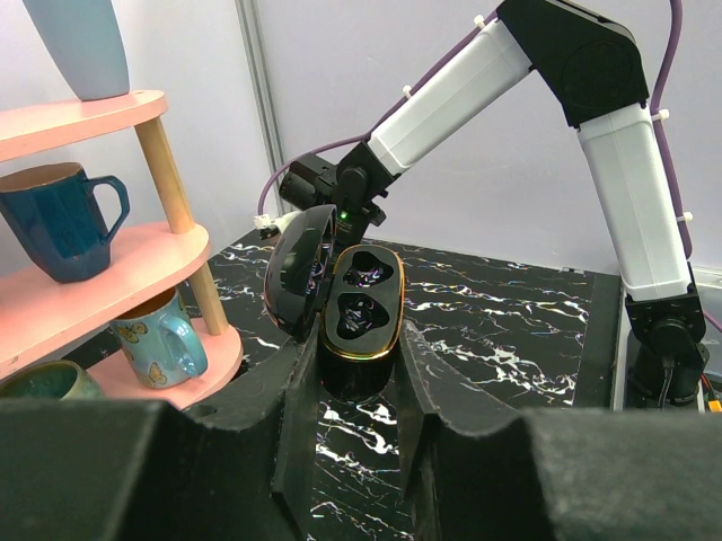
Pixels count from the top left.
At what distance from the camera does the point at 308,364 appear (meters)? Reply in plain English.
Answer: The point at 308,364 sits 0.103 meters from the camera.
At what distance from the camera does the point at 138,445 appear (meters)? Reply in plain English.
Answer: The point at 138,445 sits 0.032 meters from the camera.
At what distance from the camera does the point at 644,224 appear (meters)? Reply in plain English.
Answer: The point at 644,224 sits 0.403 meters from the camera.
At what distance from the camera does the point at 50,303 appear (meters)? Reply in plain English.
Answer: The point at 50,303 sits 0.438 meters from the camera.
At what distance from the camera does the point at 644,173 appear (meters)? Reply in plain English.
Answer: The point at 644,173 sits 0.380 meters from the camera.
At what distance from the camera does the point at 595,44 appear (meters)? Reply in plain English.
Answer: The point at 595,44 sits 0.337 meters from the camera.
